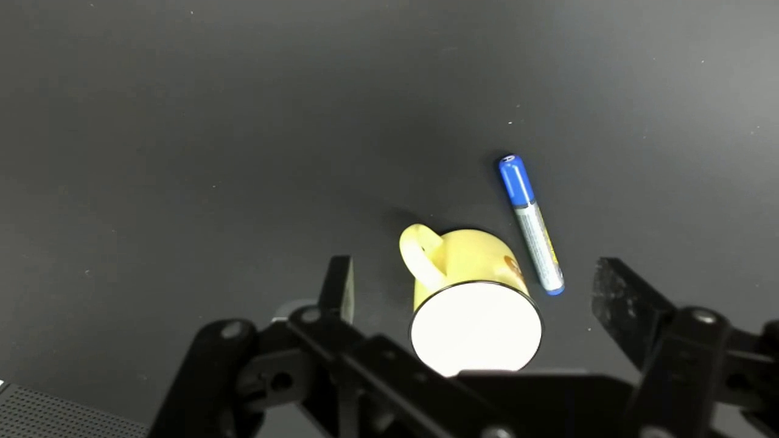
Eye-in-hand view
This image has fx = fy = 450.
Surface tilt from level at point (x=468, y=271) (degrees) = 87
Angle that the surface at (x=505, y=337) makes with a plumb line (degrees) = 83
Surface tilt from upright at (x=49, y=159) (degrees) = 90
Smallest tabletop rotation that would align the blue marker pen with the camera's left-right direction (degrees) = 65
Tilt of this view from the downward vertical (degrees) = 28
